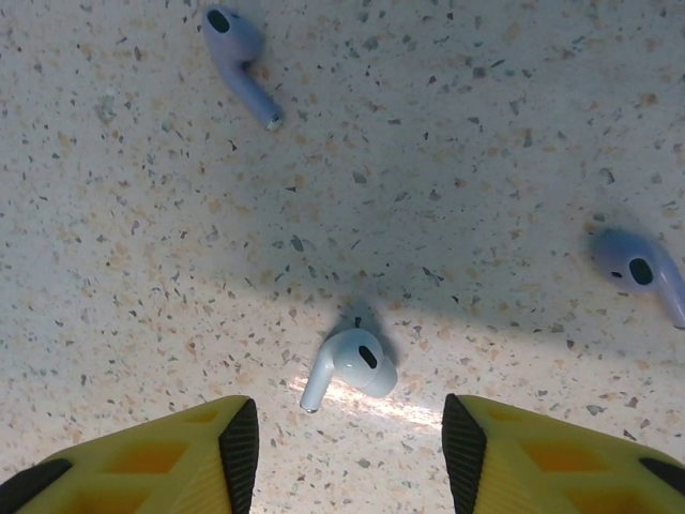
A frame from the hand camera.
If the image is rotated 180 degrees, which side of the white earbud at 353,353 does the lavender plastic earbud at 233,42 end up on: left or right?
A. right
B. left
A. right

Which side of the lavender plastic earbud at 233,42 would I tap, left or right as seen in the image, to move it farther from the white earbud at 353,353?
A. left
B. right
B. right

